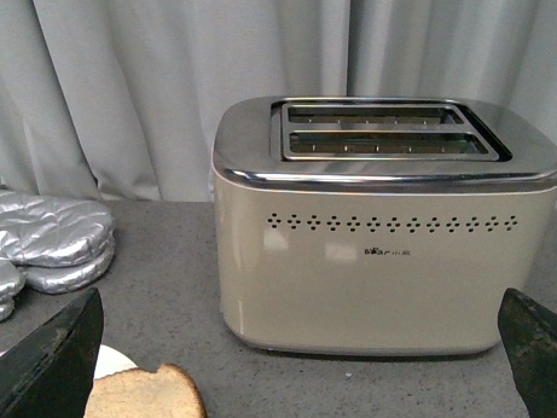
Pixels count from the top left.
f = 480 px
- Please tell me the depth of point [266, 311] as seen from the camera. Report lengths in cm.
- 38.6cm
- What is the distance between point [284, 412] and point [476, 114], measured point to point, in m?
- 0.289m
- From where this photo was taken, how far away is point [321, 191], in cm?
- 32.3cm
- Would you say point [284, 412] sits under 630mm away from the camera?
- yep
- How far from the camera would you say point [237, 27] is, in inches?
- 19.5in
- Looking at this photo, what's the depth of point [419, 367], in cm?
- 41.6cm
